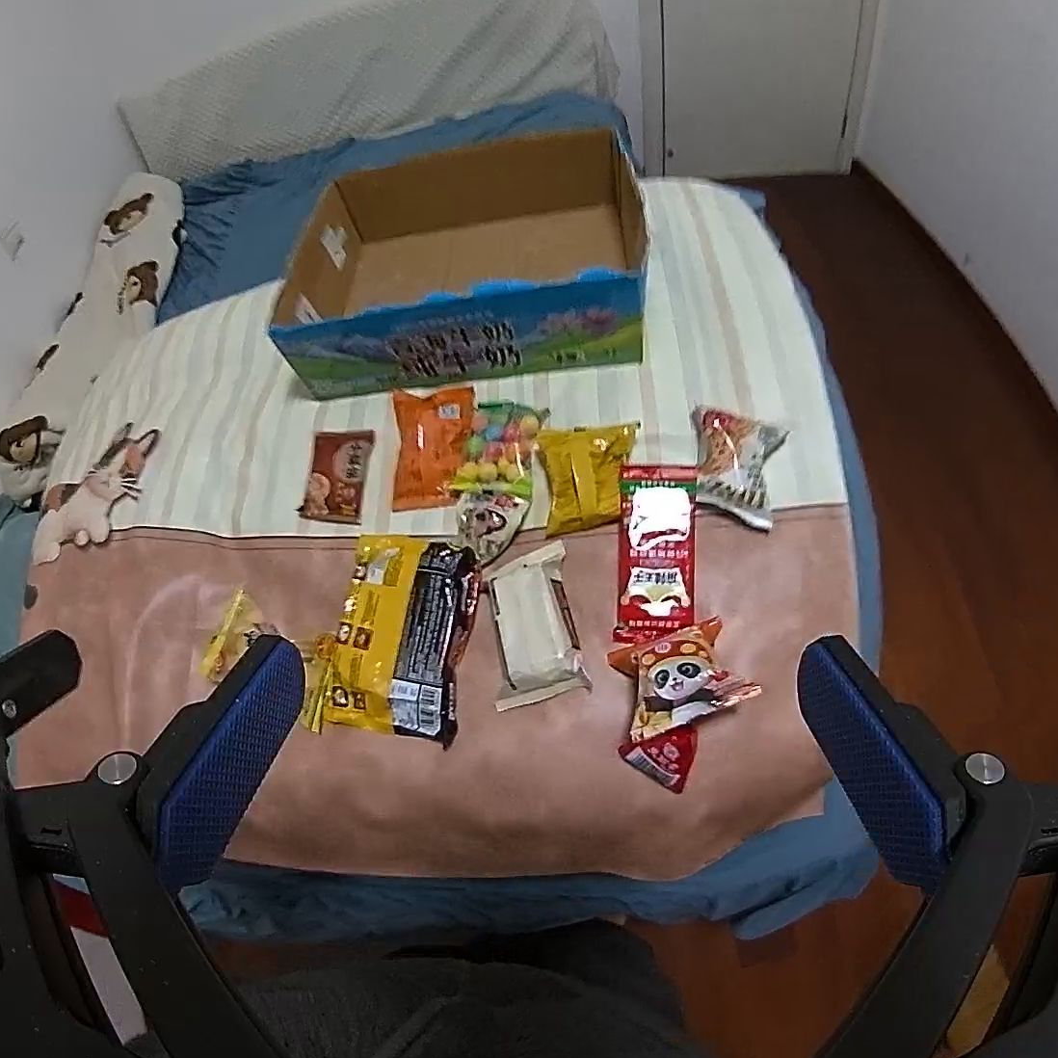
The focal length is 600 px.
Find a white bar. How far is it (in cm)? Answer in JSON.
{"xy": [537, 629], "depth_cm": 41.4}
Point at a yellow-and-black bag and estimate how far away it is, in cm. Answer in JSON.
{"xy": [406, 634], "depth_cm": 42.8}
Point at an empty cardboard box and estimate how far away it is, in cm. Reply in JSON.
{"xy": [474, 243], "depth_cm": 64.5}
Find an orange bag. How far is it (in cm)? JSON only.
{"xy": [430, 460], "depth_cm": 50.8}
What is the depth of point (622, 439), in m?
0.47
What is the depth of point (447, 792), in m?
0.40
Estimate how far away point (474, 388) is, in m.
0.54
